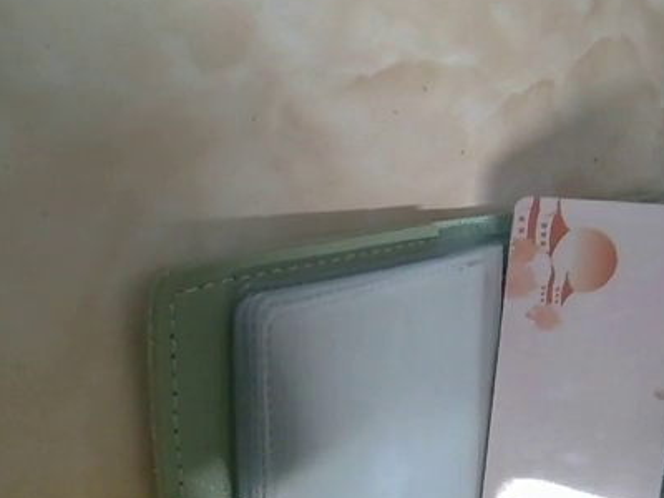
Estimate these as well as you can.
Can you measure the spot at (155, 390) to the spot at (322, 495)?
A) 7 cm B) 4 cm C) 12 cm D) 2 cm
B) 4 cm
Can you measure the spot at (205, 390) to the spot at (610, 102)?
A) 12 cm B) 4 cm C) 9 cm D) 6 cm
A) 12 cm
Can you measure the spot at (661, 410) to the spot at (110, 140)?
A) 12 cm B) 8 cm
A) 12 cm
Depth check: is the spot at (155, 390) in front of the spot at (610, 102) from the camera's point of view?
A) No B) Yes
B) Yes
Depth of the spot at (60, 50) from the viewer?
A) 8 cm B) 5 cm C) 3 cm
A) 8 cm
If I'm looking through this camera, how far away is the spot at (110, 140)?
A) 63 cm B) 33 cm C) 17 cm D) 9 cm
D) 9 cm
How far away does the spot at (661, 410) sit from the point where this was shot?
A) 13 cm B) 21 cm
A) 13 cm
